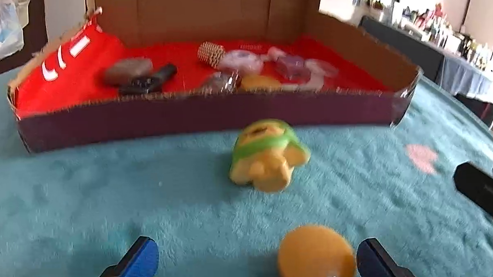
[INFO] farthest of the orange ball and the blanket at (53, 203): The blanket
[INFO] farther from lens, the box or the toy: The box
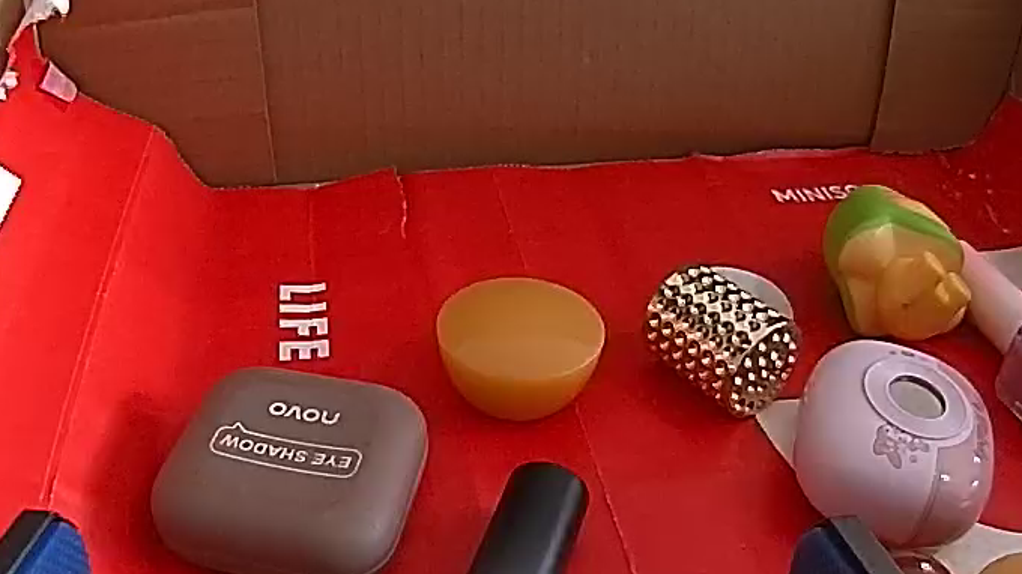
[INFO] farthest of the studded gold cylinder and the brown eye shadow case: The studded gold cylinder
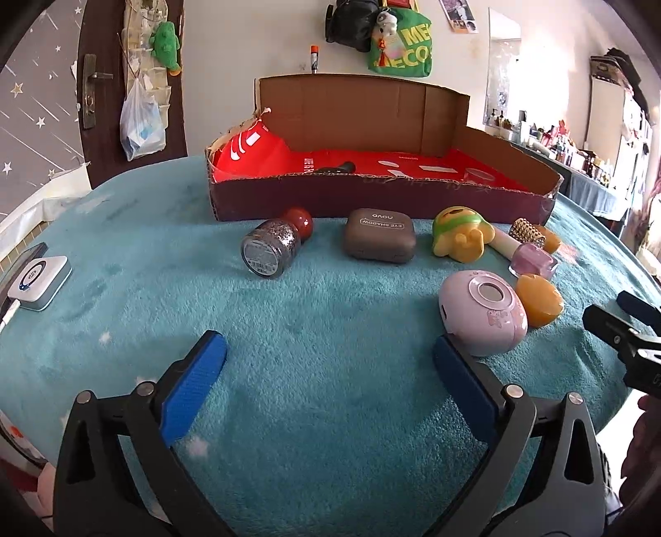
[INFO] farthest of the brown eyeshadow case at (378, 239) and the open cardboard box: The open cardboard box
